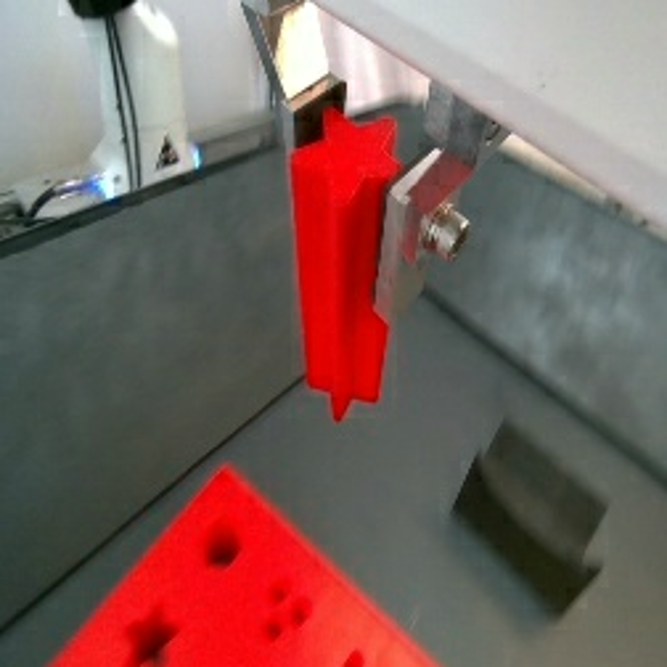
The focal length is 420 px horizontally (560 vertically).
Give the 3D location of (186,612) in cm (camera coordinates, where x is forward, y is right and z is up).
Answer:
(30.7, -11.1, -15.8)

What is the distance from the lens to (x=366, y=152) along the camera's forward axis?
0.398ft

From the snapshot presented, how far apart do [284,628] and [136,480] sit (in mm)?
184

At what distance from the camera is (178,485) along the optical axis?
421 millimetres

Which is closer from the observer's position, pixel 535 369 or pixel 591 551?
pixel 591 551

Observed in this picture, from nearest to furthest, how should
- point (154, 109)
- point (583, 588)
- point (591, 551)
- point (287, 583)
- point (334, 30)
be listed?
point (287, 583)
point (583, 588)
point (591, 551)
point (154, 109)
point (334, 30)

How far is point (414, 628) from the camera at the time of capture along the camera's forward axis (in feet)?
1.216

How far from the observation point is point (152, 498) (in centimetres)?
40.4

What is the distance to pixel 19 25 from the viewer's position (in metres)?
0.691

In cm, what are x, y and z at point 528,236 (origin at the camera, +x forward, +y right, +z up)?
(61.1, 28.5, 10.6)

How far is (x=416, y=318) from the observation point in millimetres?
629

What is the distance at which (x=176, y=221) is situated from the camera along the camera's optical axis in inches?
17.09

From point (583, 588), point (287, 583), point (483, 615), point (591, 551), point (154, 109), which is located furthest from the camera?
point (154, 109)

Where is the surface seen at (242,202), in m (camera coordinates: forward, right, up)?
(0.484, -0.107, 0.115)

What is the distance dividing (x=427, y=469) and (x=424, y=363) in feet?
0.438

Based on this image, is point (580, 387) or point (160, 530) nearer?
point (160, 530)

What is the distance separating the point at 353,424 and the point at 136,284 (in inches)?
10.42

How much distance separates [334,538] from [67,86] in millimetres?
794

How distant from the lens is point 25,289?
1.139 feet

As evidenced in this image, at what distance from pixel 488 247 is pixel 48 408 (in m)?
0.575

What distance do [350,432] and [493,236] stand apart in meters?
0.329

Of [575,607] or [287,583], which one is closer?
[287,583]

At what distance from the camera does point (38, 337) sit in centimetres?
35.1
